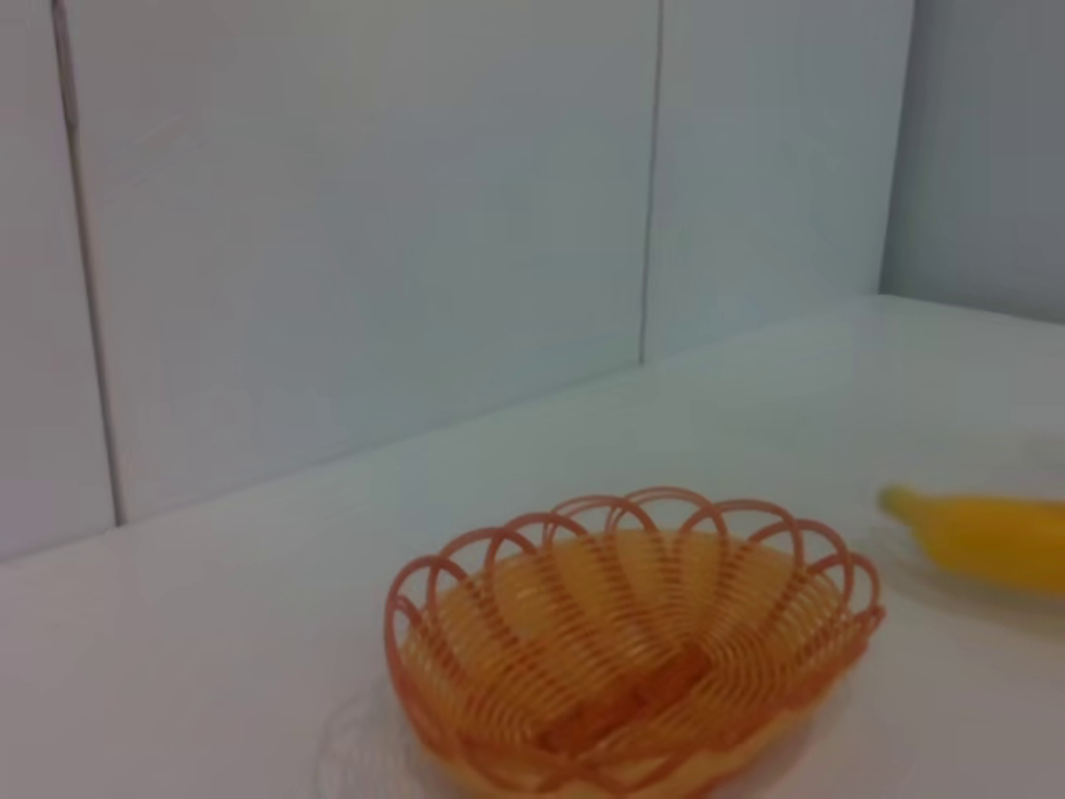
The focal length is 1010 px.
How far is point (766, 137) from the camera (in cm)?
77.8
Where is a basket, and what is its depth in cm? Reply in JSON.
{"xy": [633, 640], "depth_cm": 36.0}
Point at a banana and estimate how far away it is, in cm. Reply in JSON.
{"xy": [980, 538], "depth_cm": 41.5}
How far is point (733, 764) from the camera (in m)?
0.277
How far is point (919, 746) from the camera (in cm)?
32.7
